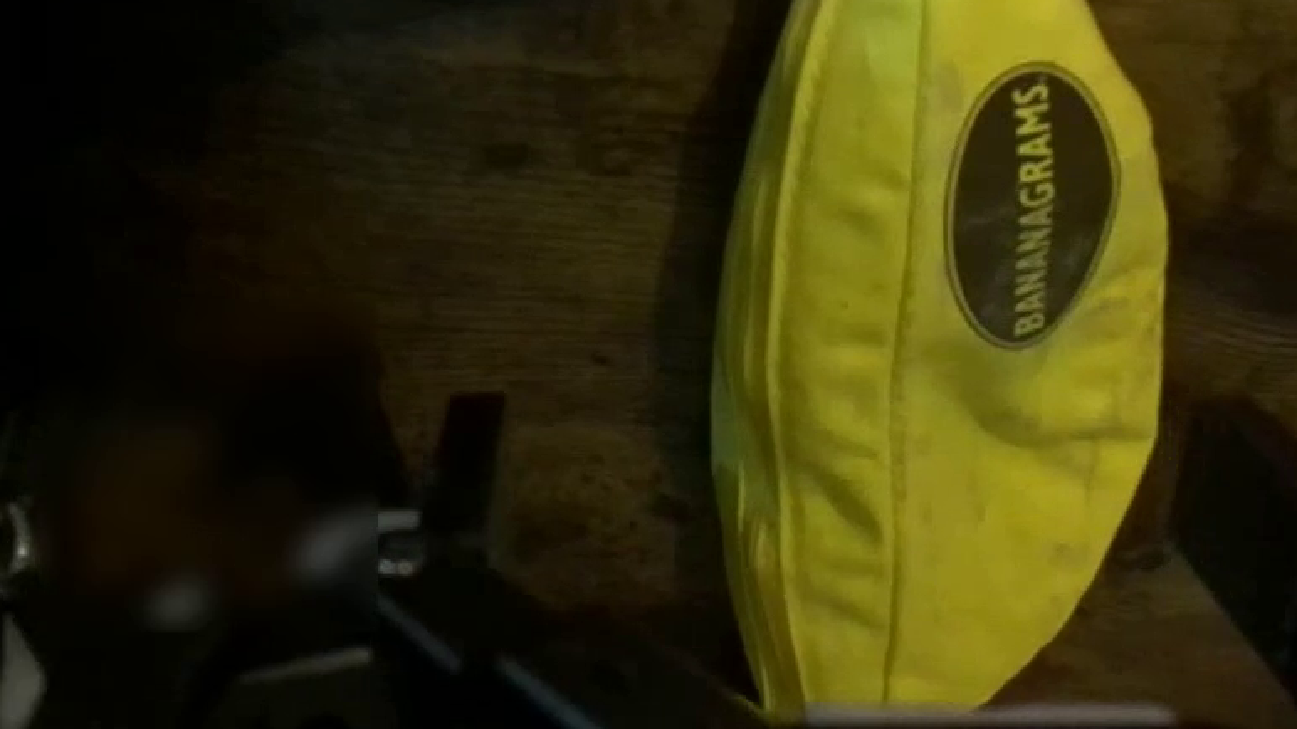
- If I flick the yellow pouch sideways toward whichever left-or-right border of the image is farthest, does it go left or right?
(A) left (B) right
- A
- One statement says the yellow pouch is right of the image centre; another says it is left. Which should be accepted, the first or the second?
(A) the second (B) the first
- B
